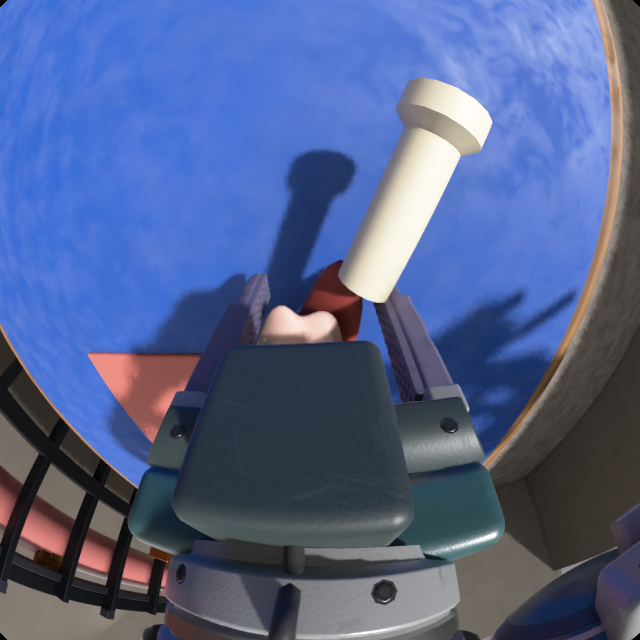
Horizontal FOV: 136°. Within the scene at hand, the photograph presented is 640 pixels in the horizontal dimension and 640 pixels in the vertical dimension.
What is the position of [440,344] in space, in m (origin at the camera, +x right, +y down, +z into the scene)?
(0.121, 0.025, 0.252)

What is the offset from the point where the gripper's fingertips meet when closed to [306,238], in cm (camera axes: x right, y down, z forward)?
(-0.9, -3.7, 2.9)

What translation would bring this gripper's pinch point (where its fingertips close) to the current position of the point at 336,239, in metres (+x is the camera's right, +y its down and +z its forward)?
(0.013, -0.036, 0.029)

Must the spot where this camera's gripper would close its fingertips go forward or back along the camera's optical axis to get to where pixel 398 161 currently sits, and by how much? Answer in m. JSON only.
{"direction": "back", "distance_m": 0.078}

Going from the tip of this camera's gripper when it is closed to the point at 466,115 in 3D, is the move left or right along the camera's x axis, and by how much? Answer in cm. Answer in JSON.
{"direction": "right", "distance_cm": 5.2}

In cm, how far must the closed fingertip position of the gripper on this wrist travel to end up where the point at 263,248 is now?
6.2

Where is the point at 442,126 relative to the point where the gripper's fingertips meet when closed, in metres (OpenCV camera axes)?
(0.045, -0.045, -0.095)

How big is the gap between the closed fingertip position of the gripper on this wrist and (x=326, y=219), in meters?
0.053

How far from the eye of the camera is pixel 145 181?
164 millimetres

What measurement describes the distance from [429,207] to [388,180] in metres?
0.019

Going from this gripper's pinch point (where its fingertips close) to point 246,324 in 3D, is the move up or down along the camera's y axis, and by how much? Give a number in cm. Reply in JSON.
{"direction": "down", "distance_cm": 2.6}

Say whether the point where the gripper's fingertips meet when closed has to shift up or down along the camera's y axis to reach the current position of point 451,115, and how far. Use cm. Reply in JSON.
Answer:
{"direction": "up", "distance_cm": 4.7}

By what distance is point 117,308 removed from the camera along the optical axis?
23.0 cm

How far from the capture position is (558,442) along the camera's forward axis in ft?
6.994

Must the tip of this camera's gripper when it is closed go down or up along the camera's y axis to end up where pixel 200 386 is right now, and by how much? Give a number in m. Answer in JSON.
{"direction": "down", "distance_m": 0.047}

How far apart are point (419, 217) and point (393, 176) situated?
1.9 cm

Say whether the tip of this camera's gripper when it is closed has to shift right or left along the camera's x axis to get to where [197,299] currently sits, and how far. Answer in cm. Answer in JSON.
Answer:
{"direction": "left", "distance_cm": 10.9}

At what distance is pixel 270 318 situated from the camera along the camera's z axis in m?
0.136

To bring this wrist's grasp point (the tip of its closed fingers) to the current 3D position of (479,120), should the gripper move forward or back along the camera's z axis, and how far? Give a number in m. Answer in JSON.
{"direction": "back", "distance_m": 0.100}

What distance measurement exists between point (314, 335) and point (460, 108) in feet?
0.397
